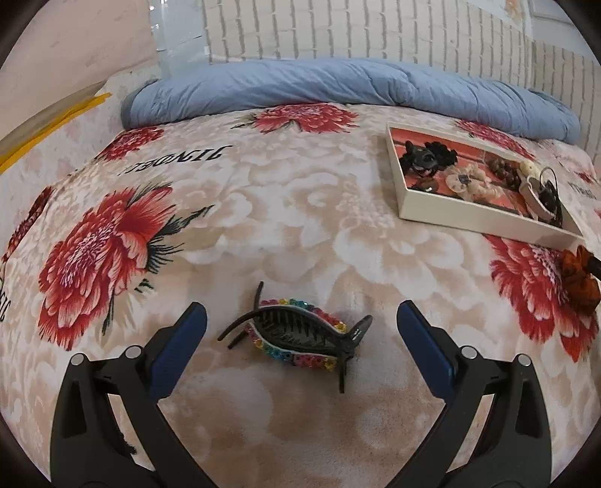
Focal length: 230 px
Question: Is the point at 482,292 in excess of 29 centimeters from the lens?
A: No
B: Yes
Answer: A

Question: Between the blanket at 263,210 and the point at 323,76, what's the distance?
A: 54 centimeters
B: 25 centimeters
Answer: A

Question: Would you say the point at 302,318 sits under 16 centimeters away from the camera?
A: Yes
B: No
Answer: A

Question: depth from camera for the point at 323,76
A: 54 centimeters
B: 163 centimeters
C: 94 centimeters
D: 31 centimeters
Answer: A

